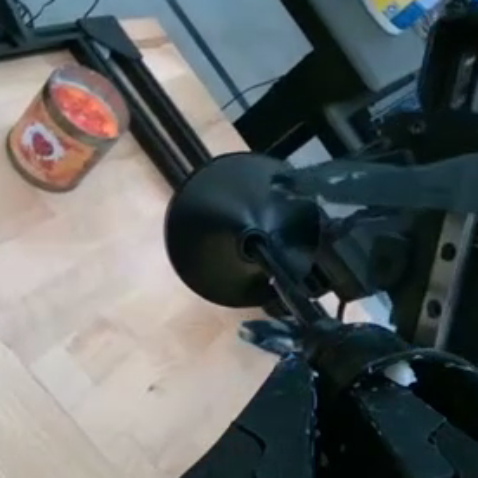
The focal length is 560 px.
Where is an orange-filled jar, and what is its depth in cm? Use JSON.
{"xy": [70, 129], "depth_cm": 45.8}
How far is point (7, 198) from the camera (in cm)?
48.1
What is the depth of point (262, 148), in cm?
95.6
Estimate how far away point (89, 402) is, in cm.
45.4
